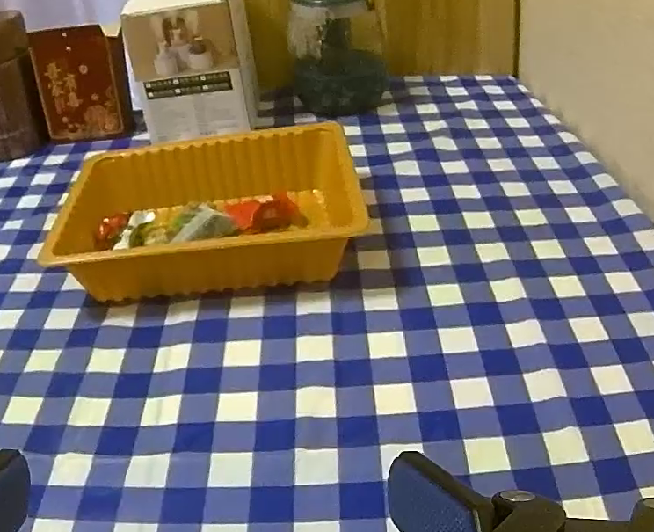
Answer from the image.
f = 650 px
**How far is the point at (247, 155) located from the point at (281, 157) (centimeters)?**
Estimated: 3.6 centimeters.

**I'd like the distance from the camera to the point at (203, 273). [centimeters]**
Close to 54.6 centimeters.

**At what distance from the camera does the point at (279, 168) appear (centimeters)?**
68.9 centimeters.

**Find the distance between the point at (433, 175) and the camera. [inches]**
28.3 inches, roughly.

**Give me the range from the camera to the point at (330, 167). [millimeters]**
That's 663 millimeters.

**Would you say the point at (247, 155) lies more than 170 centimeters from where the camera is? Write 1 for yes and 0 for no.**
0

